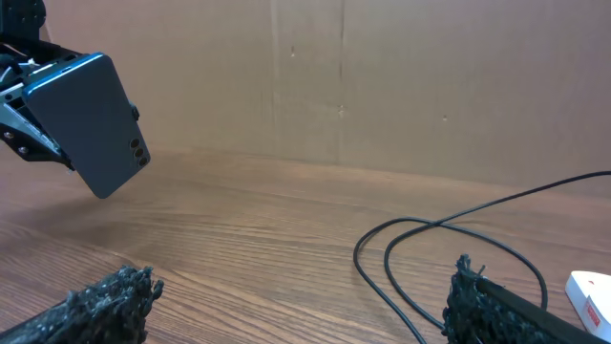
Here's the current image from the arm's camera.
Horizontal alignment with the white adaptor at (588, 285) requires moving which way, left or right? Right
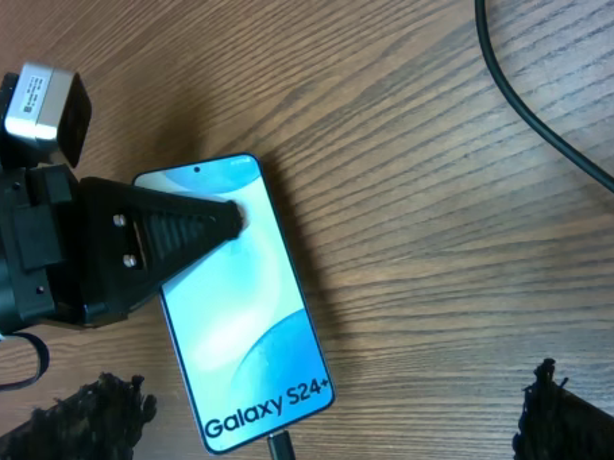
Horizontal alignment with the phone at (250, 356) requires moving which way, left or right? Left
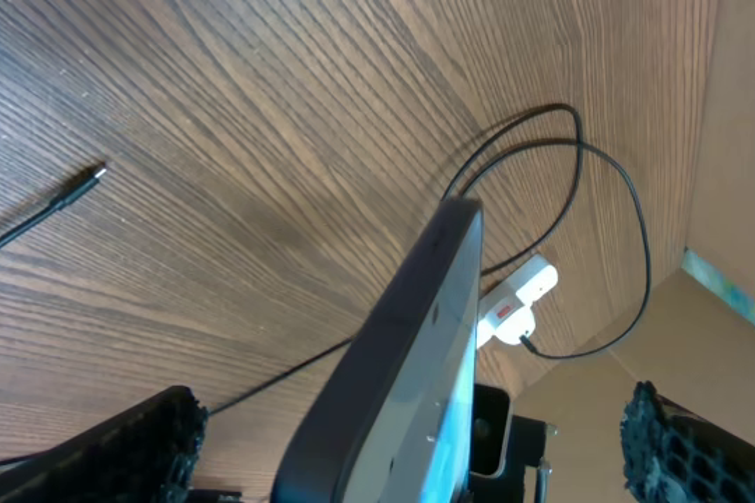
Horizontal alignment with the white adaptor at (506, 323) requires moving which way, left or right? Right
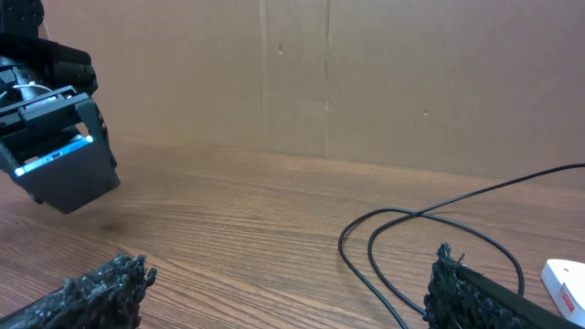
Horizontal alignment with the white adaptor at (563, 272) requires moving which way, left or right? Right
